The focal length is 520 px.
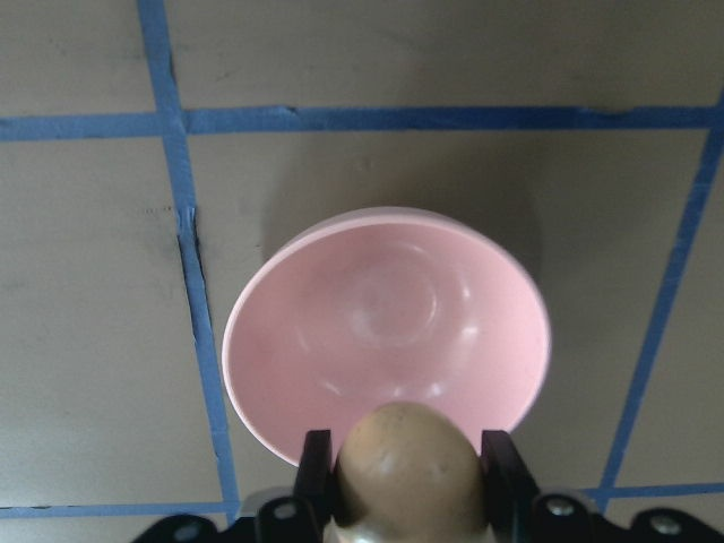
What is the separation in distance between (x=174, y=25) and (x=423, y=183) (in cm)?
11.9

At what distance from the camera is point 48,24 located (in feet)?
0.657

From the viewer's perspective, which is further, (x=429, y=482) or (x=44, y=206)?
(x=44, y=206)

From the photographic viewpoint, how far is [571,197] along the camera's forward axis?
0.795 ft

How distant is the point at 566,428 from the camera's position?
310 mm

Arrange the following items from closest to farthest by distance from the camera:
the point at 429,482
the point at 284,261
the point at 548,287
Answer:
the point at 429,482 < the point at 284,261 < the point at 548,287

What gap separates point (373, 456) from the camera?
134mm

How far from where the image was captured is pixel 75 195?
0.763ft

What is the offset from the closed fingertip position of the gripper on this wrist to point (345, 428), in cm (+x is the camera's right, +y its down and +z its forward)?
(-2.2, 1.9, 9.5)

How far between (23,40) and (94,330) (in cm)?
13.6

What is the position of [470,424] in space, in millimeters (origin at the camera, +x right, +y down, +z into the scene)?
(49, 74, 250)

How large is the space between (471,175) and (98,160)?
16.3cm

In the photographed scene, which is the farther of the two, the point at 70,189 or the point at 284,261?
the point at 70,189

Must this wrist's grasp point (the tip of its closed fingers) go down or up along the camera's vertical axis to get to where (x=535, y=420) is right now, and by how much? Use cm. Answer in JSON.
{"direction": "down", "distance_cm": 2.9}

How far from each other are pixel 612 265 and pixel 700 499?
0.664ft

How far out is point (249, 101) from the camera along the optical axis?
0.711 ft

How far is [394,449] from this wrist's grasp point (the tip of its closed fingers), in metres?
0.031

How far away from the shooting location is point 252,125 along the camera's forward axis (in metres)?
0.221

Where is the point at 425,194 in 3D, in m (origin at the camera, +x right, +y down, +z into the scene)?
(0.027, -0.035, 0.238)

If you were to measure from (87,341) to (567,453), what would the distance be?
0.281 m

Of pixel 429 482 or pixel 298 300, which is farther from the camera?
pixel 298 300

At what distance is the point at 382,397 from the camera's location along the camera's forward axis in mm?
267

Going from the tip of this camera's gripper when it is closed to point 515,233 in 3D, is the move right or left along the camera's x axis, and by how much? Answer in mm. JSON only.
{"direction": "right", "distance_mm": 59}

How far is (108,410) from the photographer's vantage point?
0.952 ft

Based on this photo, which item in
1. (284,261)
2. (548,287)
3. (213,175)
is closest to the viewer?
(284,261)

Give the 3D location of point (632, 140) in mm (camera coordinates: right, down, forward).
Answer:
(118, -57, 231)

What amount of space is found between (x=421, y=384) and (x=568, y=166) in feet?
0.414
